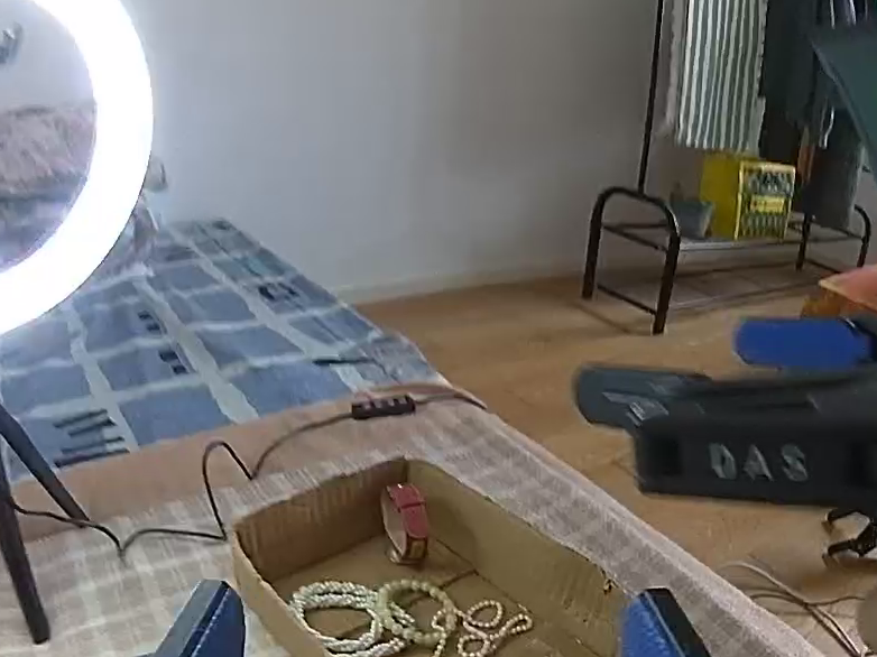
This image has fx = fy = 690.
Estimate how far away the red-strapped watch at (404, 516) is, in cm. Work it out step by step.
Actual size ≈ 6.1 cm
Edges: (400, 483), (412, 565)
Size in pixels = √((412 − 400)² + (565 − 483)²) = 83 px
Depth = focal length × actual size ÷ size in pixels = 690 × 6.1 ÷ 83 = 50.7 cm
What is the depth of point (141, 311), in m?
1.021
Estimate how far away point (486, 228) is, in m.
2.079
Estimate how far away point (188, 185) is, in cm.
156.4
